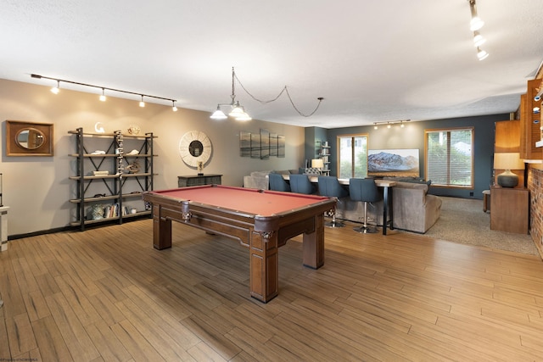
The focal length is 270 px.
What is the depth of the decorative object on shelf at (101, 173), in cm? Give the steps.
Edge pixels: (92, 173), (109, 172)
True span ≈ 32.5 cm
Span in pixels = √((109 - 92)² + (173 - 172)²) = 17 px
Depth = focal length × true span / span in pixels = 270 × 32.5 / 17 = 516.2 cm
